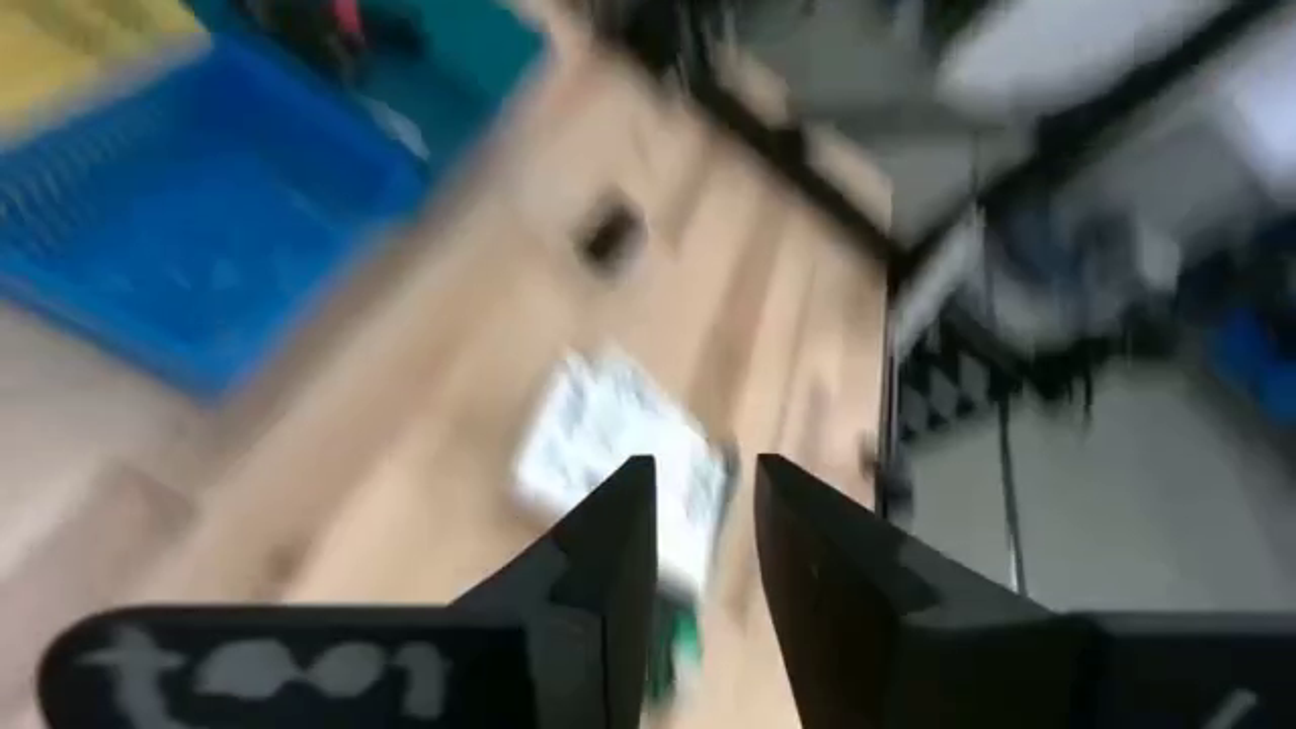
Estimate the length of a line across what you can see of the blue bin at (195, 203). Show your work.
Real span ~ 15.1 cm
Edge pixels: (66, 325), (302, 83)
Span in the image = sqrt((302 - 66)**2 + (325 - 83)**2) = 338 px
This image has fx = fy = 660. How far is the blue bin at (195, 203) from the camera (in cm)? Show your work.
Depth = focal length * real span / span in the image = 660 * 15.1 / 338 = 29.5 cm
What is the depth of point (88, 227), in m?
0.29
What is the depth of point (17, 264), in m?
0.24
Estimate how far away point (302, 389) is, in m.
0.31
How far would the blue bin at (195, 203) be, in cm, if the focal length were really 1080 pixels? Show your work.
Depth = focal length * real span / span in the image = 1080 * 15.1 / 338 = 48.2 cm
